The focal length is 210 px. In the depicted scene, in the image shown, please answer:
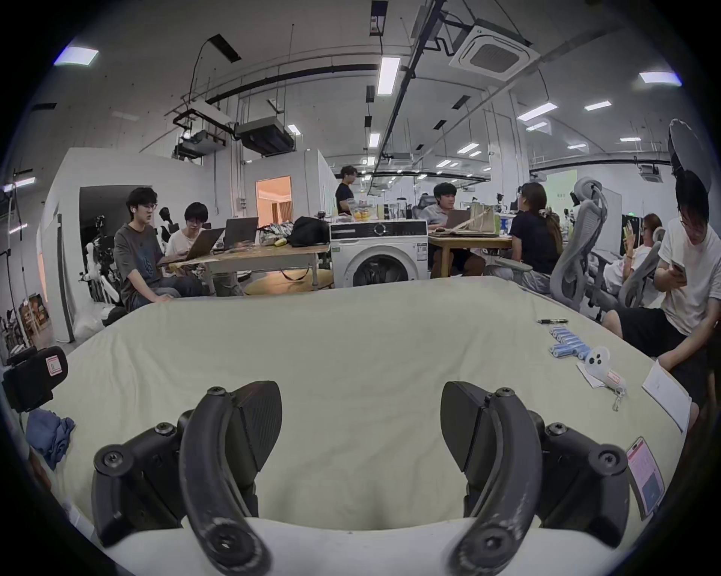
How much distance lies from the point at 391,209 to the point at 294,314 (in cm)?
97.1

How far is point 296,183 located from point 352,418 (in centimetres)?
637.4

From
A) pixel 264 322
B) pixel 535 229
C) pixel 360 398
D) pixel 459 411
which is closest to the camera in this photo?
pixel 459 411

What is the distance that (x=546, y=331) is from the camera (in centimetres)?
43.2

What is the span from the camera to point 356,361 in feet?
1.392

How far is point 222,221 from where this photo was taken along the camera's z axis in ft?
16.426

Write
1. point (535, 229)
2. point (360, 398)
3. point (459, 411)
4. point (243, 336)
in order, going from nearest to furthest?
1. point (459, 411)
2. point (360, 398)
3. point (243, 336)
4. point (535, 229)

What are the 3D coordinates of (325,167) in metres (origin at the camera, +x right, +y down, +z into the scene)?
(-1.133, -3.946, 6.229)

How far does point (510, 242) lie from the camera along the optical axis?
1.168 m

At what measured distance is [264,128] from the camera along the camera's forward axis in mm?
3709

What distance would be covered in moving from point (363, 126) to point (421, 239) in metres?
7.525

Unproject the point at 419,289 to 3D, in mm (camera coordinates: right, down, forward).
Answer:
(244, 6, 857)

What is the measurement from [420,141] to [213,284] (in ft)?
28.561

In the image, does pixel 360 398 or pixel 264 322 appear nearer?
pixel 360 398

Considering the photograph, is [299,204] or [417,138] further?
[417,138]

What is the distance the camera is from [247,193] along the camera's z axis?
212.20 inches

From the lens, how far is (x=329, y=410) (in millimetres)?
300

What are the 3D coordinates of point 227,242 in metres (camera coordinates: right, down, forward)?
(-0.891, -0.304, 1.230)

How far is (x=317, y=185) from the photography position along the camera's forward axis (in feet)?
18.412

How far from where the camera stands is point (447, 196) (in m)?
1.855

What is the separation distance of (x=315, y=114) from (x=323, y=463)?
27.617 ft

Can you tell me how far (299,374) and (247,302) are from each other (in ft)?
1.893

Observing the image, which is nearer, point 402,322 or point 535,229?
point 402,322
